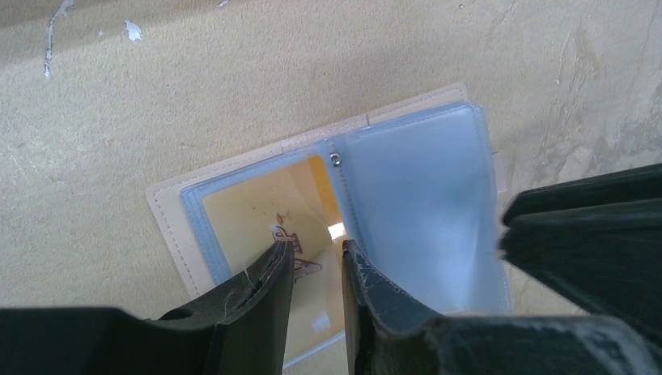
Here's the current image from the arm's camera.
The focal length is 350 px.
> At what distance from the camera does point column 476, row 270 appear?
about 19.8 centimeters
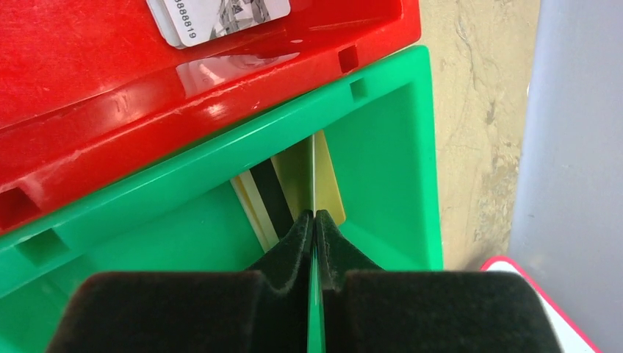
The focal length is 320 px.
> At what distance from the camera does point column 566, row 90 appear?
about 33.3 centimeters
